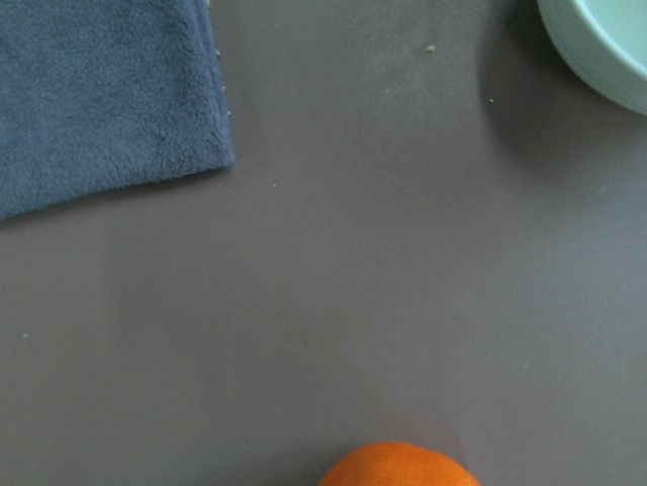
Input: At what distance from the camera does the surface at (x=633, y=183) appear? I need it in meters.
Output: That's 0.205 m.
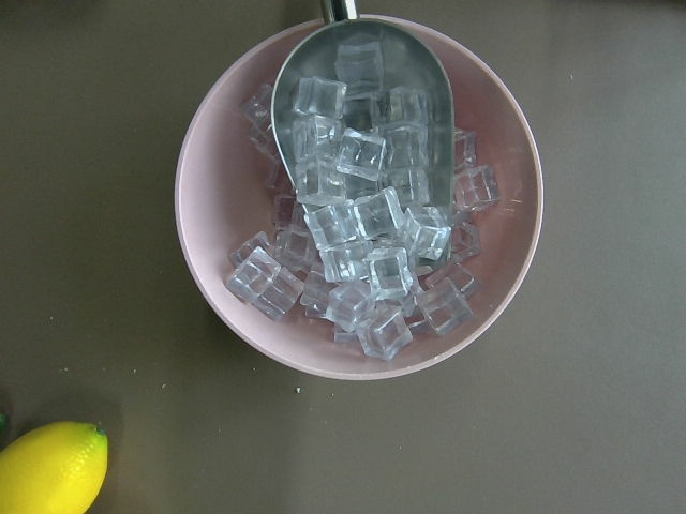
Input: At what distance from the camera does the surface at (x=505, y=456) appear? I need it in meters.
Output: That's 0.362 m.
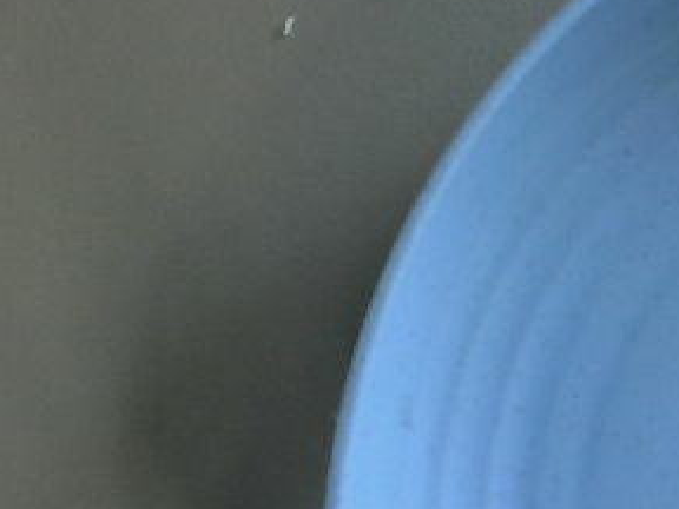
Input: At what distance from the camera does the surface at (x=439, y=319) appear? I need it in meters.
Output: That's 0.174 m.
